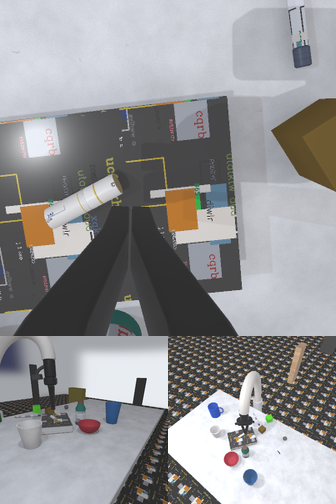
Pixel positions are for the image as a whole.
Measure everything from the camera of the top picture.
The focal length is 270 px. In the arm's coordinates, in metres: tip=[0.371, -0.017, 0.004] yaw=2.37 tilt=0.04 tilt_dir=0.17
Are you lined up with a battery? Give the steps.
Battery: at (83, 201)
Going straight down, the gripper lands at: (132, 196)
Gap right in the picture ≈ -0.030 m
Gap up in the picture ≈ 0.002 m
Picture right, in the arm's axes = (cos(yaw), sin(yaw)) = (cos(2.37), sin(2.37)) = (-0.717, 0.697)
Picture up, in the arm's axes = (-sin(yaw), cos(yaw)) = (-0.697, -0.717)
Move = gap right · picture right + gap up · picture up = -0.030 · (-0.717, 0.697) + 0.002 · (-0.697, -0.717) = (0.020, -0.022) m
Target = tip + move = (0.371, -0.017) + (0.020, -0.022) = (0.391, -0.039) m
Distance to move = √(0.020² + (-0.022)²) = 0.030 m
Lined up (within 0.02 m)? 0.030 ≥ 0.02, so no
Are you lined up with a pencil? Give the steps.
Pencil: at (295, 2)
Going straight down, the gripper lands at: (132, 196)
Gap right in the picture ≈ 0.109 m
Gap up in the picture ≈ 0.134 m
Picture right, in the arm's axes = (cos(yaw), sin(yaw)) = (cos(2.37), sin(2.37)) = (-0.717, 0.697)
Picture up, in the arm's axes = (-sin(yaw), cos(yaw)) = (-0.697, -0.717)
Move = gap right · picture right + gap up · picture up = 0.109 · (-0.717, 0.697) + 0.134 · (-0.697, -0.717) = (-0.172, -0.020) m
Target = tip + move = (0.371, -0.017) + (-0.172, -0.020) = (0.199, -0.037) m
Distance to move = √((-0.172)² + (-0.020)²) = 0.173 m
Lined up (within 0.02 m)? 0.173 ≥ 0.02, so no
